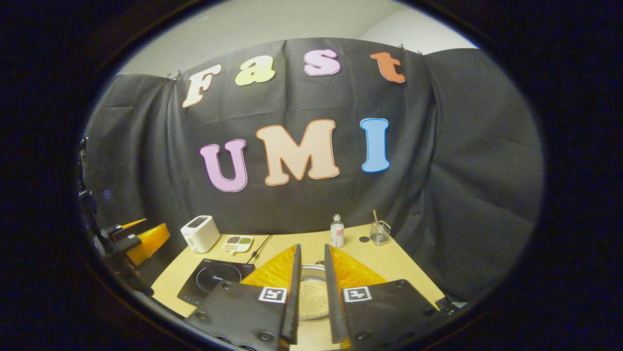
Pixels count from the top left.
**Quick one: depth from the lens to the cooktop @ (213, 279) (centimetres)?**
I'd estimate 38.9 centimeters.

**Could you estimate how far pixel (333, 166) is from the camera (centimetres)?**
Looks like 79.3 centimeters.

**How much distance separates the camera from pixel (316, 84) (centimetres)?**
Depth: 69.4 centimeters.

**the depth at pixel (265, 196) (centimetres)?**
It's about 80.0 centimeters away.

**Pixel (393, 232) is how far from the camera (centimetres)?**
Close to 90.3 centimeters.

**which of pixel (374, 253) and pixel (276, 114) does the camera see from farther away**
The farther one is pixel (276, 114).

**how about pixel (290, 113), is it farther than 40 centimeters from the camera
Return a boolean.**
true

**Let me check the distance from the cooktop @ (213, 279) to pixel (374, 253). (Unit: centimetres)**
I get 69.8 centimeters.

